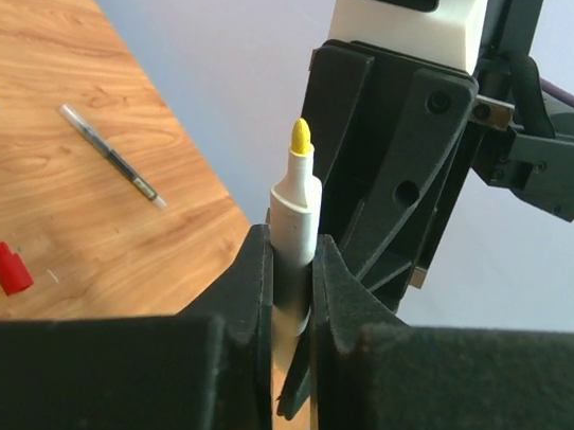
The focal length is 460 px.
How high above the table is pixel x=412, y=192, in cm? 24.5 cm
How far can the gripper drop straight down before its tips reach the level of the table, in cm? 20.6 cm
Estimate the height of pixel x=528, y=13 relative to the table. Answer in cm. 33.7 cm
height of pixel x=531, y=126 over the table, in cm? 30.9 cm
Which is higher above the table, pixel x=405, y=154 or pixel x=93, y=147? pixel x=405, y=154
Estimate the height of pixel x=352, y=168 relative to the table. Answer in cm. 23.2 cm
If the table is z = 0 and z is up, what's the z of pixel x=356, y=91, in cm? 24.9 cm
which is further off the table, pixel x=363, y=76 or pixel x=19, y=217 pixel x=363, y=76
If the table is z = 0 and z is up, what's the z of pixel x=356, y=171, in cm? 23.2 cm
